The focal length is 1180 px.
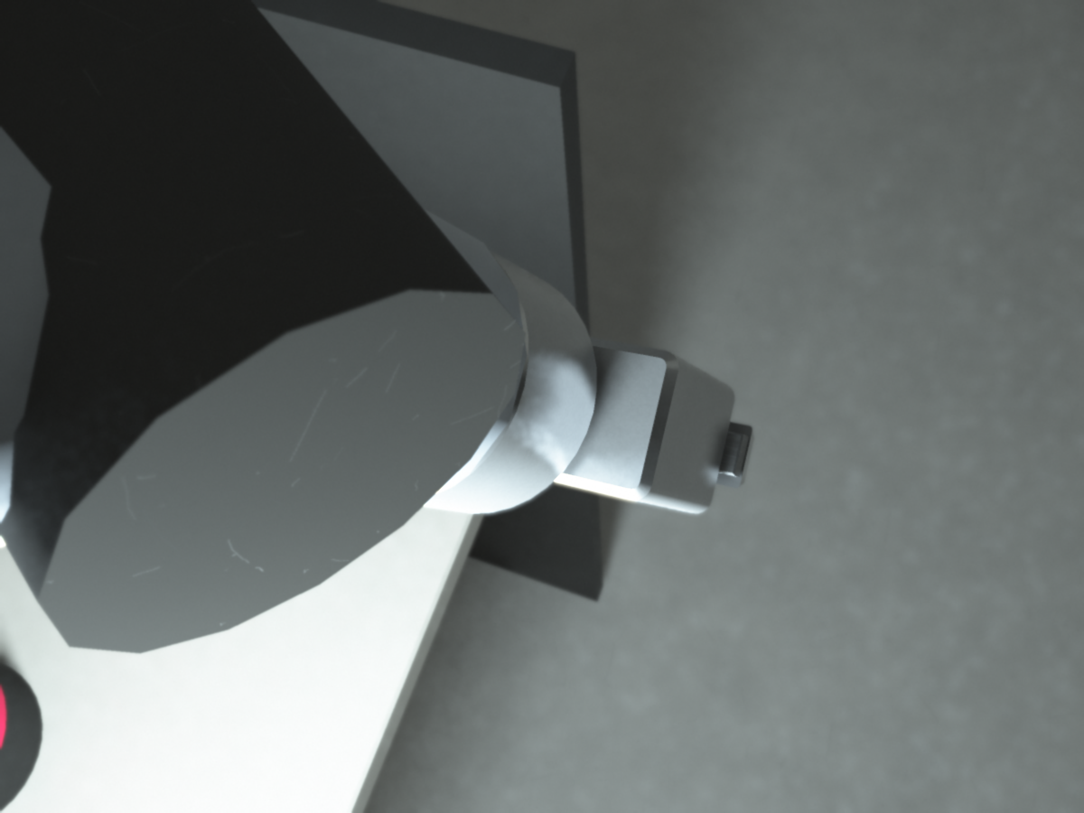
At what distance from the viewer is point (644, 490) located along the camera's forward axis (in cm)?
27.5

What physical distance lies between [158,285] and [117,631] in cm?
6.0

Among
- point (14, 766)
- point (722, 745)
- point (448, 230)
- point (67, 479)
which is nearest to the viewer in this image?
point (67, 479)

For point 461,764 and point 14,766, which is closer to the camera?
point 14,766

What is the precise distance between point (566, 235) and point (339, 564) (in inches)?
16.61

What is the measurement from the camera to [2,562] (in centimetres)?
64.5

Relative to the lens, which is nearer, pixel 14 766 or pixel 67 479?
pixel 67 479

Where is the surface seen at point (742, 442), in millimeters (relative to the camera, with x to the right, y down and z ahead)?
(54, 10, 318)

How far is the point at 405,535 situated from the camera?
2.092ft

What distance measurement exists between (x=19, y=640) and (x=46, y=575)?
0.53 m

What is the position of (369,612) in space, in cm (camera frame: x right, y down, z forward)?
(-9.1, 10.8, 62.2)

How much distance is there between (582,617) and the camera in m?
1.34

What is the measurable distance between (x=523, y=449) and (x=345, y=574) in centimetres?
39.5

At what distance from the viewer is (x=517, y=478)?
10.46 inches

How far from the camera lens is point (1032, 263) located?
4.861 ft

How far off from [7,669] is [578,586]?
776 millimetres

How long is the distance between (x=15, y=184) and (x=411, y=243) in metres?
0.05

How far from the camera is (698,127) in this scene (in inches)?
62.67

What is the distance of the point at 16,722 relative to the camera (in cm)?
58.2

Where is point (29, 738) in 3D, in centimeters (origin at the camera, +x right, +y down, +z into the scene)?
(-25.7, 16.6, 59.3)

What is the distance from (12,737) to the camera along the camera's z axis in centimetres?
57.7

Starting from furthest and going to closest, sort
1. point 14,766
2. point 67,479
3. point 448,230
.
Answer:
point 14,766 > point 448,230 > point 67,479
